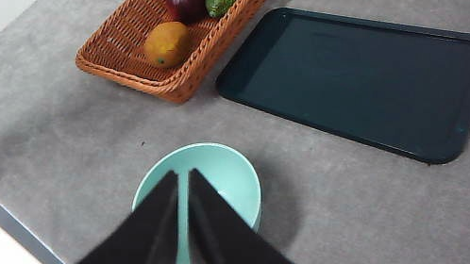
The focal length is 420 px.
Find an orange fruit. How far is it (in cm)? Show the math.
Location: (167, 43)
Edges: (143, 45), (189, 45)
Apparent span = 189 - 143 = 46 px
Physical span ≈ 5.9 cm
Depth = focal length × physical span / apparent span = 420 × 5.9 / 46 = 53.9 cm
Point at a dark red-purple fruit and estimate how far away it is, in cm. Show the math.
Location: (187, 1)
Edges: (166, 1), (204, 1)
Apparent span = 204 - 166 = 38 px
Physical span ≈ 5.3 cm
Depth = focal length × physical span / apparent span = 420 × 5.3 / 38 = 58.6 cm
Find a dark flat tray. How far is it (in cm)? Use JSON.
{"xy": [354, 81], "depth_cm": 46.4}
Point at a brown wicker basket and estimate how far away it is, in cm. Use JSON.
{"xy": [118, 41], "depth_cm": 61.9}
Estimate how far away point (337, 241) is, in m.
0.36
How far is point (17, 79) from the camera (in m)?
0.71
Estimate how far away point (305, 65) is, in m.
0.50
